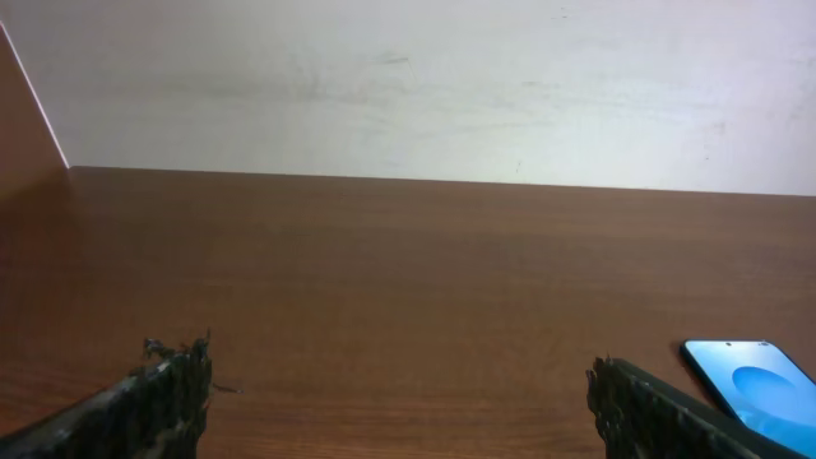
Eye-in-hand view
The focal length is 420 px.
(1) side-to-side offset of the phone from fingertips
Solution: Right: 25.4 centimetres.
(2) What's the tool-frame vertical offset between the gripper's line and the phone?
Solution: Down: 16.1 centimetres.
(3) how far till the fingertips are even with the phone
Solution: About 14.6 centimetres.
